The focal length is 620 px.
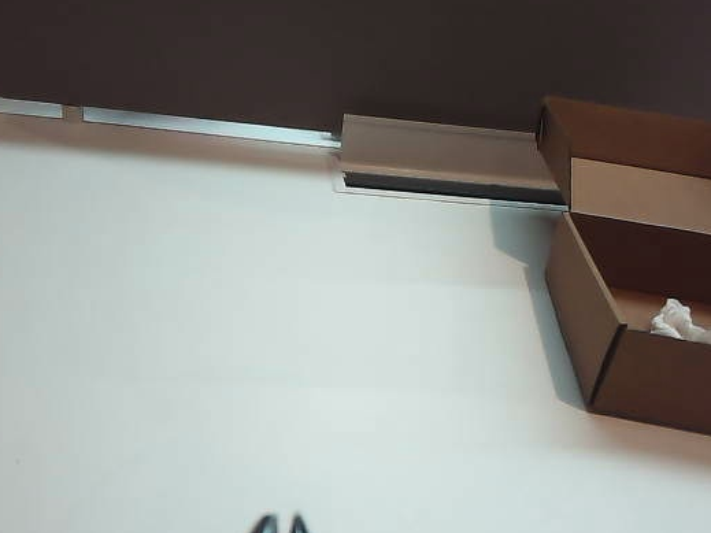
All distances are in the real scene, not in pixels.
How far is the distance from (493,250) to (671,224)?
0.148m

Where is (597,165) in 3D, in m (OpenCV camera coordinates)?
(0.258, -0.108, 0.675)

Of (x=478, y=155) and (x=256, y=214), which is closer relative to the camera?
(x=256, y=214)

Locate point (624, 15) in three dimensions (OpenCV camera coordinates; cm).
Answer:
(30.3, -28.2, 72.3)

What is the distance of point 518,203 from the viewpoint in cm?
70.5

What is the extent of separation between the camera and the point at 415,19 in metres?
0.712

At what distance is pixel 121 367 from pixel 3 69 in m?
0.525

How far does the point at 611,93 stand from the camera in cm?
77.3

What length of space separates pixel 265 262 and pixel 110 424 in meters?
0.207

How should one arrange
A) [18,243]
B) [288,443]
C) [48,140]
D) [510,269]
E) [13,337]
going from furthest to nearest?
[48,140], [510,269], [18,243], [13,337], [288,443]

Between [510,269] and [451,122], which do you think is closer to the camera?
[510,269]

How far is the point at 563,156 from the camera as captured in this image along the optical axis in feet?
1.869

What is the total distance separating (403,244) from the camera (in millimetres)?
567

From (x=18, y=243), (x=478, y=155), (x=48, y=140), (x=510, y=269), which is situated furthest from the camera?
(x=478, y=155)

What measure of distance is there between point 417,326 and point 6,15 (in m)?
0.581

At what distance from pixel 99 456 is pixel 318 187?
1.380ft

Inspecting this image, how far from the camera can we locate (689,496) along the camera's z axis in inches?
13.07

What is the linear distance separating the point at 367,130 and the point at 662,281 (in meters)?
0.361

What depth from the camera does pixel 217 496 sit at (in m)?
0.289

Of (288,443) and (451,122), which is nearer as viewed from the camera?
(288,443)

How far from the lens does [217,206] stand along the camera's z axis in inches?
23.11

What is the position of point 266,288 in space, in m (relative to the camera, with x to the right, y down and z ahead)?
(-0.067, 0.017, 0.465)

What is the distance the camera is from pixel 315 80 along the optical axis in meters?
0.741
